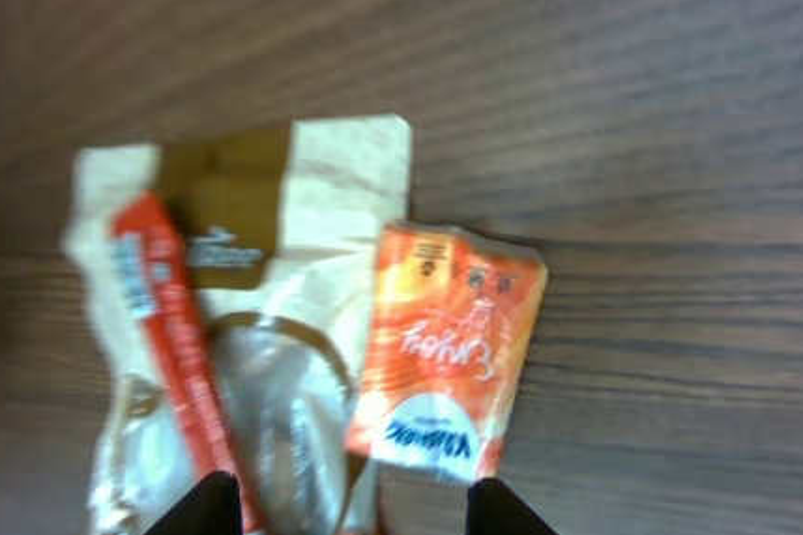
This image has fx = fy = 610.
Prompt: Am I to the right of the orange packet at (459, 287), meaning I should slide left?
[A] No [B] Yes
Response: A

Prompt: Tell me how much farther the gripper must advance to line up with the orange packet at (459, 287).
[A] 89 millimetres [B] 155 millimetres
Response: A

